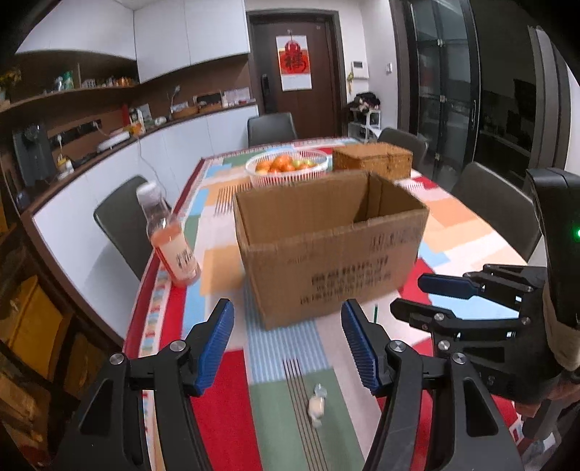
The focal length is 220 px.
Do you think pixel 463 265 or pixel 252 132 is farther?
pixel 252 132

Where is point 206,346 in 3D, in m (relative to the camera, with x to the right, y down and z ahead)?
(-0.033, 0.041, 0.081)

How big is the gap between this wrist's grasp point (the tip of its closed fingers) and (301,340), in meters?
0.18

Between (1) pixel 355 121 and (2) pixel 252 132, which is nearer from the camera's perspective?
(2) pixel 252 132

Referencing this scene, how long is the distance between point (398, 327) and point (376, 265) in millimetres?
107

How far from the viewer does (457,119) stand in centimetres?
107.5

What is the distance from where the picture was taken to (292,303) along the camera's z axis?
26.9 cm

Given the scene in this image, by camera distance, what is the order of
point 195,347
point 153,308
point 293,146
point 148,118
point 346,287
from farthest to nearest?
point 148,118 → point 293,146 → point 153,308 → point 346,287 → point 195,347

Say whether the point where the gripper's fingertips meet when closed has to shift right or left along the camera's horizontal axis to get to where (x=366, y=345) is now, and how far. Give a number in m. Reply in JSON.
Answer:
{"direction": "right", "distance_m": 0.032}

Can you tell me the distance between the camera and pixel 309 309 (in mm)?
287

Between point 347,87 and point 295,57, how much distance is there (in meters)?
0.65

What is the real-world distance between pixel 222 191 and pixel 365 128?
188.0cm

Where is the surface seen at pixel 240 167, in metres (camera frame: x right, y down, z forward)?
(-0.201, -0.338, 0.895)

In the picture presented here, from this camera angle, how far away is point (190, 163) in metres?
1.84

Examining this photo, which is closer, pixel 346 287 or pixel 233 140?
pixel 346 287

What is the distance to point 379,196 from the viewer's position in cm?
34.3

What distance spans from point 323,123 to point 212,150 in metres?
1.33

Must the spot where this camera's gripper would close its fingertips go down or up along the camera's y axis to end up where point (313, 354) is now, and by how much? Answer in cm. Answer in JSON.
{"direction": "down", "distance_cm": 10.8}

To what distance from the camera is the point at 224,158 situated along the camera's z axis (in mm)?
1066

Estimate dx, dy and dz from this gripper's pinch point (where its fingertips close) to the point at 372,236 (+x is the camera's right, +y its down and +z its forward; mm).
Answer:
(93, -46, 101)

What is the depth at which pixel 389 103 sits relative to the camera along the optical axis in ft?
5.48

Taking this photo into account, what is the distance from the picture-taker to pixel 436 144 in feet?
4.59

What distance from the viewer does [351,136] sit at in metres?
2.21

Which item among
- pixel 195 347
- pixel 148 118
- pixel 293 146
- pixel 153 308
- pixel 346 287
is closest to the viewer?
pixel 195 347

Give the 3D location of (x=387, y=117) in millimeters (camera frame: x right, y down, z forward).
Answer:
(1000, -1286, 1799)

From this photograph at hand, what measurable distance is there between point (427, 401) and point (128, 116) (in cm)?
264.9

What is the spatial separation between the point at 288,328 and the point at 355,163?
1.643ft
